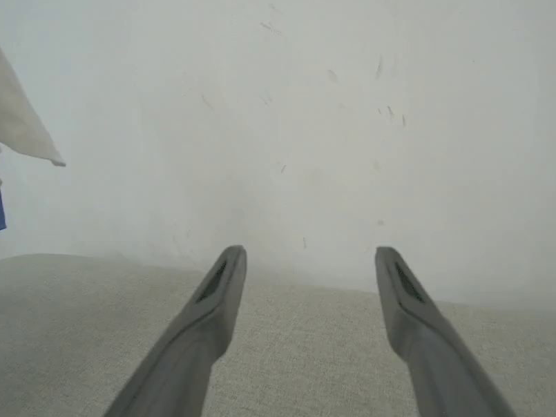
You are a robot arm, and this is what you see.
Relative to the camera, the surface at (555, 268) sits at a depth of 44cm.
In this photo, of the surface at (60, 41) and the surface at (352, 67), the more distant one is the surface at (60, 41).
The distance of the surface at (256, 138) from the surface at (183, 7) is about 21cm.
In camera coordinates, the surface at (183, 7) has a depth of 51cm.
